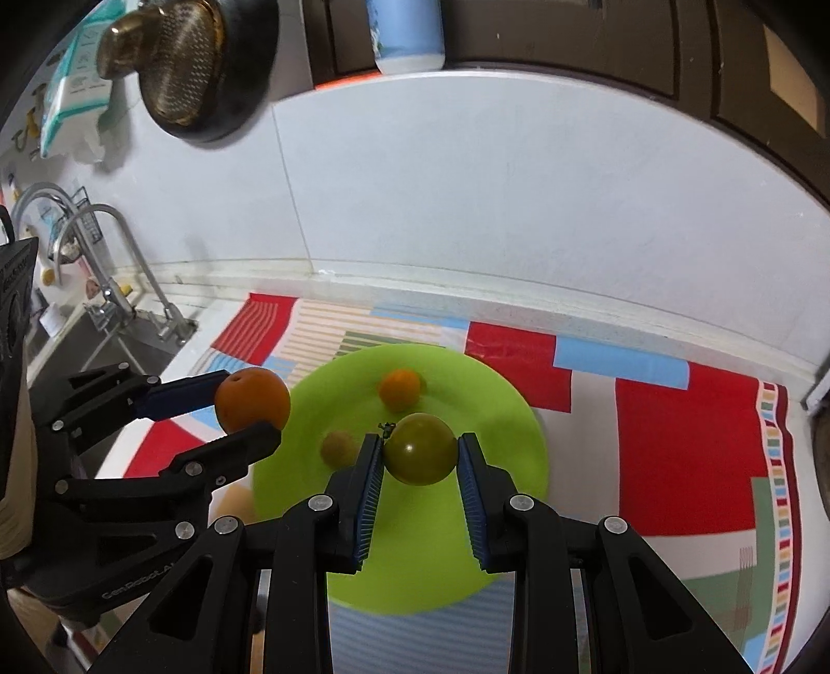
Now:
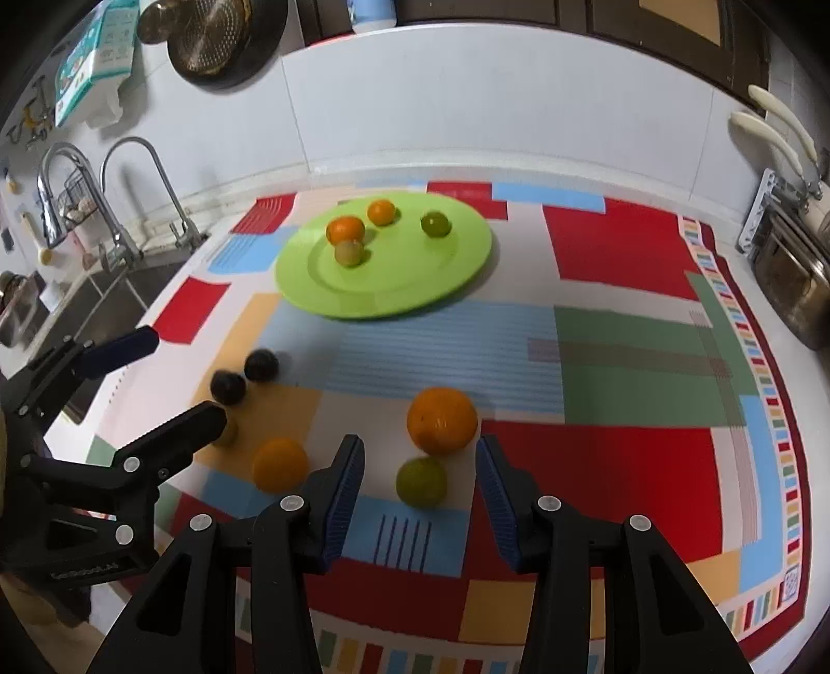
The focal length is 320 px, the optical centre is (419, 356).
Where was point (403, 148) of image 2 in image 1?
[441, 265]
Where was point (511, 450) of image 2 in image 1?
out of view
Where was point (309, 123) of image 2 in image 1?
[312, 208]
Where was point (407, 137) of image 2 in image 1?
[448, 251]
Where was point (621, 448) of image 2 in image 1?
out of view
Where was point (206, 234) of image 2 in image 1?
[194, 322]
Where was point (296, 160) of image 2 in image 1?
[297, 254]
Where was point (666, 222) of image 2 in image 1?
[747, 394]
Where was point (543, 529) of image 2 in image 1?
on the gripper
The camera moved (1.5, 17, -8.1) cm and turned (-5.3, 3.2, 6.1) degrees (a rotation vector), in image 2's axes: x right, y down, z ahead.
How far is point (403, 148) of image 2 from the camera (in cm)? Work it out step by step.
In image 1: (441, 265)
Lens distortion: too large to triangulate
Depth by eye ~ 37.2 cm
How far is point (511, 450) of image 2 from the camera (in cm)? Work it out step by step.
In image 1: out of view, so can't triangulate
Depth by eye ~ 18.4 cm
